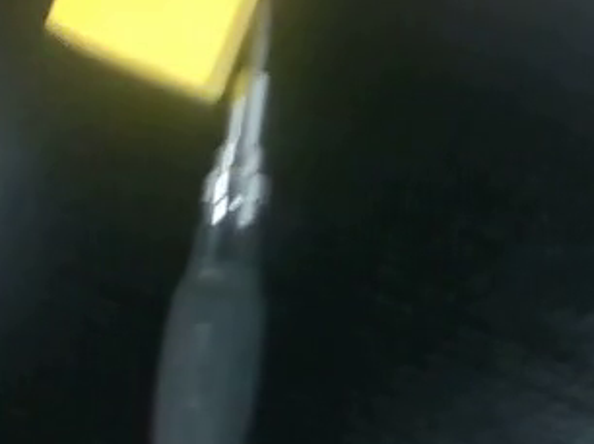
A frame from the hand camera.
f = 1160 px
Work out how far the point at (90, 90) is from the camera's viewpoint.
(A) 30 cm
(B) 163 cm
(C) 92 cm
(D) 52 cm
(A) 30 cm
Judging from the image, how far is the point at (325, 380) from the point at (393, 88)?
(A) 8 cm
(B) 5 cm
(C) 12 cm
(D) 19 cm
(A) 8 cm
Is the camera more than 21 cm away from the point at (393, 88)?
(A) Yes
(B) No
(A) Yes
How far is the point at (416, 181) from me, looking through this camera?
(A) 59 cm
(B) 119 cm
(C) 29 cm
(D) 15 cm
(C) 29 cm
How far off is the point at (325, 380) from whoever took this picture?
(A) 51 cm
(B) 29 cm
(B) 29 cm
